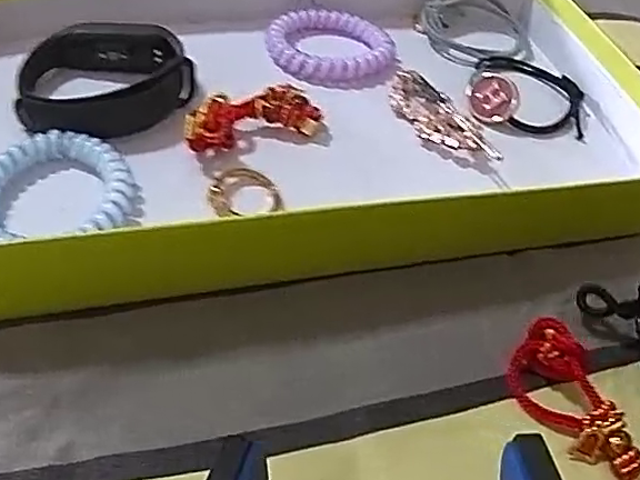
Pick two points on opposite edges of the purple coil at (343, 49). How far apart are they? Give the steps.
Actual size ≈ 5.4 cm
Endpoints: (266, 41), (395, 55)
Size in pixels = √((395 − 266)² + (55 − 41)²) = 130 px
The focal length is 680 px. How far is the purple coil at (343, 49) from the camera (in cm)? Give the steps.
Distance = focal length × actual size ÷ size in pixels = 680 × 5.4 ÷ 130 = 28.2 cm
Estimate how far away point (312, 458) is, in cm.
16.7
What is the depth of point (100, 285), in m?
0.170
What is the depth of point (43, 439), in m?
0.151
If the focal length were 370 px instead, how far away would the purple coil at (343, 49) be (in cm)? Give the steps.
Distance = focal length × actual size ÷ size in pixels = 370 × 5.4 ÷ 130 = 15.4 cm
